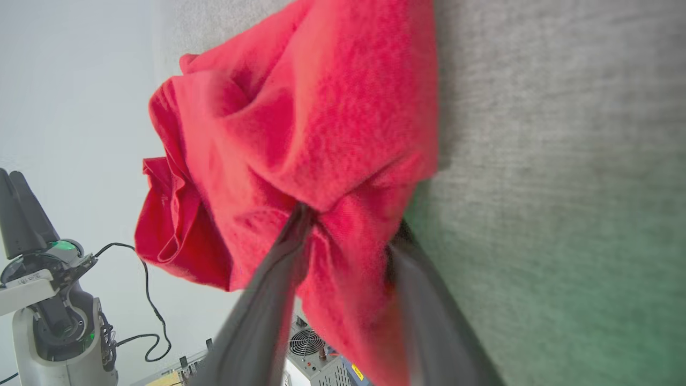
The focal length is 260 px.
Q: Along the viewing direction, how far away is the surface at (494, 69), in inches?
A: 2.7 inches
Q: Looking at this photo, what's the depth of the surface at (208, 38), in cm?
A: 21.4 centimetres
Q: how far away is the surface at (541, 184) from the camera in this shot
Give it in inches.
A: 2.6 inches
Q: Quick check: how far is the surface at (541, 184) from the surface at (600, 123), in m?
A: 0.019 metres
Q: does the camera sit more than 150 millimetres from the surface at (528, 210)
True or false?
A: false
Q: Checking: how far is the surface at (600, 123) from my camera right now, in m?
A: 0.056 metres
